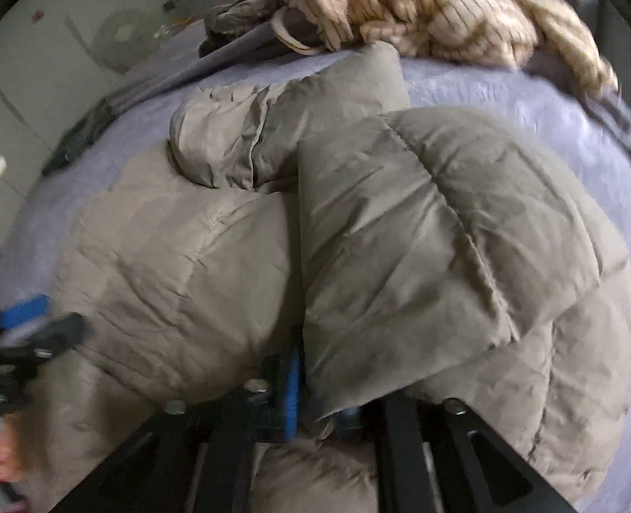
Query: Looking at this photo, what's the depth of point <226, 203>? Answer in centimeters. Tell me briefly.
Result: About 16.1 cm from the camera.
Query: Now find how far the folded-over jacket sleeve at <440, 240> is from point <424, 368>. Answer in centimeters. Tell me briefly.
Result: Close to 4.6 cm.
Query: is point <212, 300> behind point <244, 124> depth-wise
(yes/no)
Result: No
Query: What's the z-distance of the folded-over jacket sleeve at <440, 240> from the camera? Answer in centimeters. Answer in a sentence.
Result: The depth is 9.0 cm.
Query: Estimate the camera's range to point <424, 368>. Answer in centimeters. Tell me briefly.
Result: Approximately 6.9 cm.
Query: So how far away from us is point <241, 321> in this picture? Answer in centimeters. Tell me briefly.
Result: Approximately 11.9 cm.
